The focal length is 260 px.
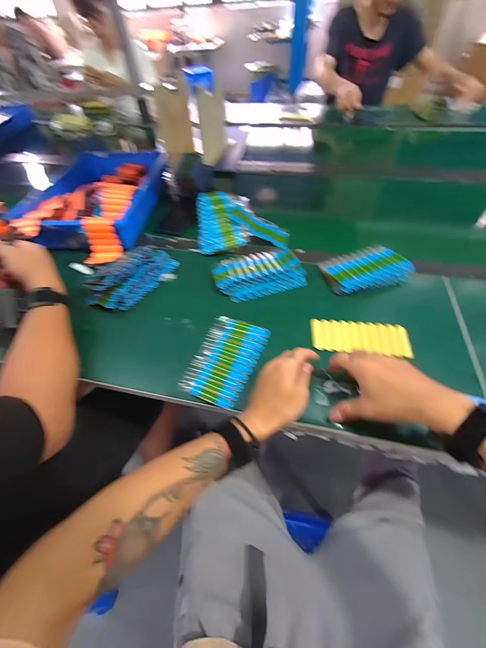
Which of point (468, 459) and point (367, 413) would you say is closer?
point (468, 459)

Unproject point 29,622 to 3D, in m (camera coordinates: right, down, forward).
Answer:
(-0.151, 0.211, 0.181)

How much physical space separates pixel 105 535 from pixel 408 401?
319mm

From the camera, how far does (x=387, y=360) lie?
333mm

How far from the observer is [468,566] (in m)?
0.790

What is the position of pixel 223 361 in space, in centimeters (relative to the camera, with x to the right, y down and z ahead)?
(-3.1, 6.0, 41.4)

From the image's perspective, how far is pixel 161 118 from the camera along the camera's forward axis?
0.875 meters

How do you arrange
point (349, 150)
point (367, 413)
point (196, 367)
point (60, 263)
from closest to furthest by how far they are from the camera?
point (367, 413)
point (196, 367)
point (60, 263)
point (349, 150)

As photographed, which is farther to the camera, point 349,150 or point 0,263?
point 349,150

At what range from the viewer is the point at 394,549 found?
0.464 m

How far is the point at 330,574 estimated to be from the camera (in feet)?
1.347

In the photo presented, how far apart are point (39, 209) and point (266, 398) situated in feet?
2.423

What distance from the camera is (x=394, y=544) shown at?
47.1cm

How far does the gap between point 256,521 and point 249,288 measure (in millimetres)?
441

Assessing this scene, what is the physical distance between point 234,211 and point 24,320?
18.02 inches

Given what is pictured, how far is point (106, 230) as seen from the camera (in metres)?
0.611

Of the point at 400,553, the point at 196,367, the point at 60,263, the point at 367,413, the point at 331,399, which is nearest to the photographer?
the point at 367,413

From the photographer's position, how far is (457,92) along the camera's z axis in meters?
1.256

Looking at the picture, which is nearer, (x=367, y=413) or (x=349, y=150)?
(x=367, y=413)

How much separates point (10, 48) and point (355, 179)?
245.2 cm

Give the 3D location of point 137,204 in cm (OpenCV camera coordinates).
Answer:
(-25.5, -28.9, 62.2)

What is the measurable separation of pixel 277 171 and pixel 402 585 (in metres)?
1.054

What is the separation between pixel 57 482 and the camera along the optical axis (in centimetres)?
59.0
